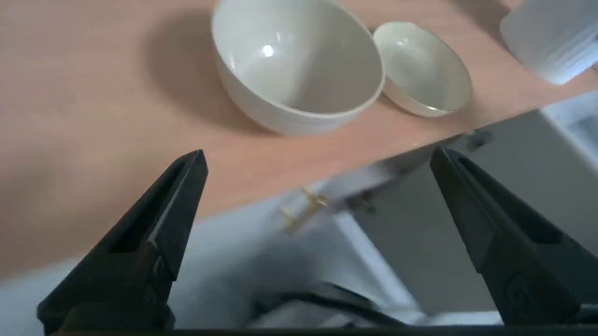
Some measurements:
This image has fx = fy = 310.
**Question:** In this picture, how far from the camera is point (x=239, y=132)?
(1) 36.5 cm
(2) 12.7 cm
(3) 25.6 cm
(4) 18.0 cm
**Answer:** 3

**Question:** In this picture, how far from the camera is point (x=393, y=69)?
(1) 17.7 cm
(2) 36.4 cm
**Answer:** 2

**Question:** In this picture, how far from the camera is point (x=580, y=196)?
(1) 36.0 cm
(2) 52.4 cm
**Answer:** 2

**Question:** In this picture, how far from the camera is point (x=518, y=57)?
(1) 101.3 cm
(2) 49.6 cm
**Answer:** 2

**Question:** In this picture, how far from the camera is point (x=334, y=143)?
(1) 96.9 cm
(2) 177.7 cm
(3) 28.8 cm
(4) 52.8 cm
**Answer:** 3

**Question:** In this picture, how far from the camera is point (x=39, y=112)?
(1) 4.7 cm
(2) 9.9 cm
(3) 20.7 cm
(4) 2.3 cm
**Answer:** 3

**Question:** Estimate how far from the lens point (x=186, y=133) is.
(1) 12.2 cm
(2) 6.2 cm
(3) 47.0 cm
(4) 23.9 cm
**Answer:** 4

